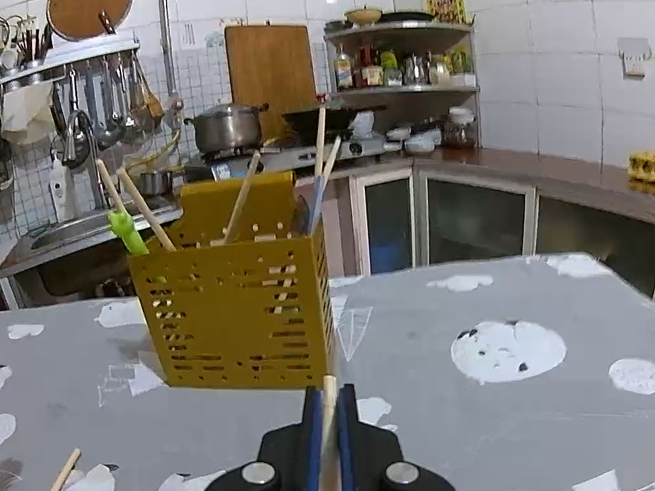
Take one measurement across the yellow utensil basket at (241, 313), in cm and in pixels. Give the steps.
Real size ≈ 18.3 cm
Edges: (218, 181), (241, 388)
Size in the image = sqrt((241 - 218)^2 + (388 - 181)^2) = 208 px
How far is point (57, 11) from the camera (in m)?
0.992
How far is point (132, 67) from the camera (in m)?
1.260
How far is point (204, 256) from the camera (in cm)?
28.2
